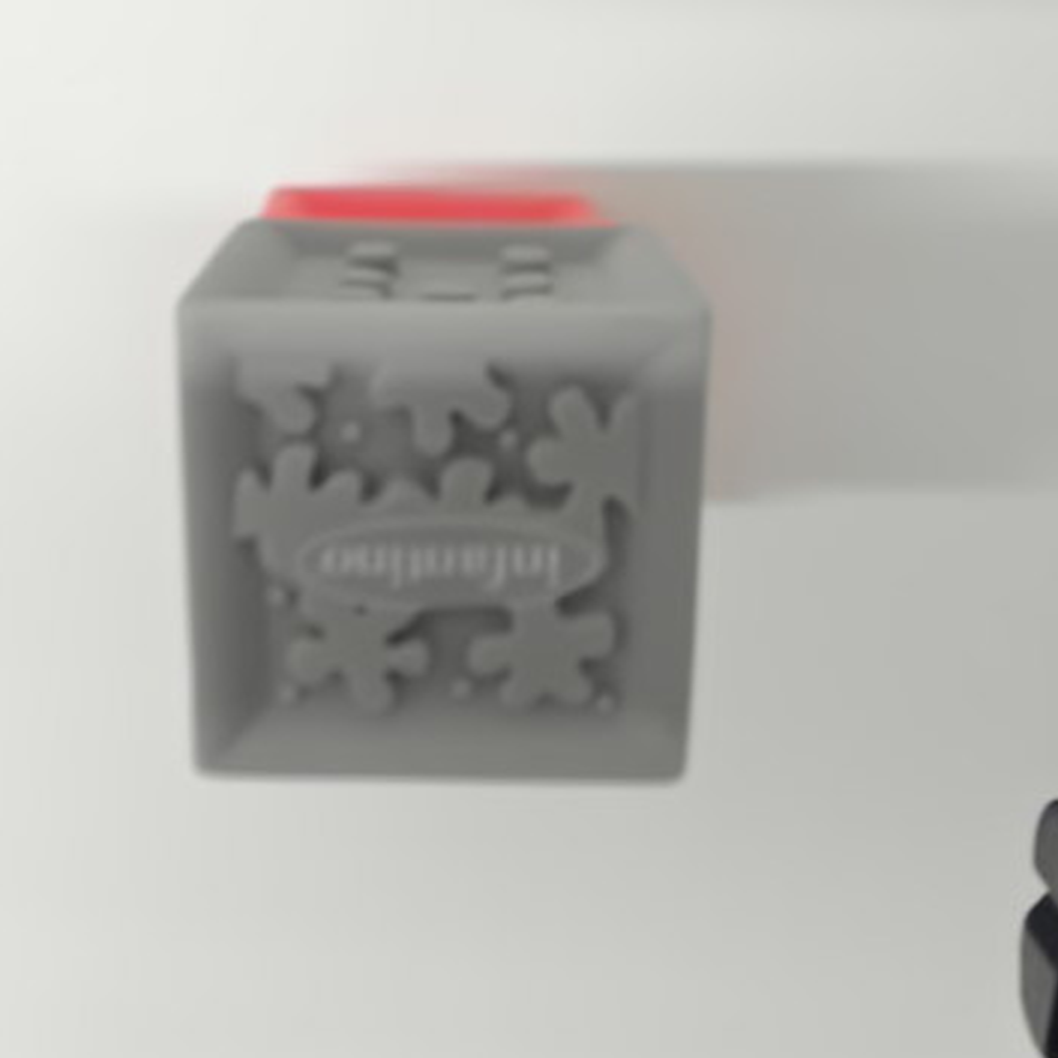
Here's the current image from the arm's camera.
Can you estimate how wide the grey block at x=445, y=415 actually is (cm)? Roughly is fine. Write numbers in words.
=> Five centimetres
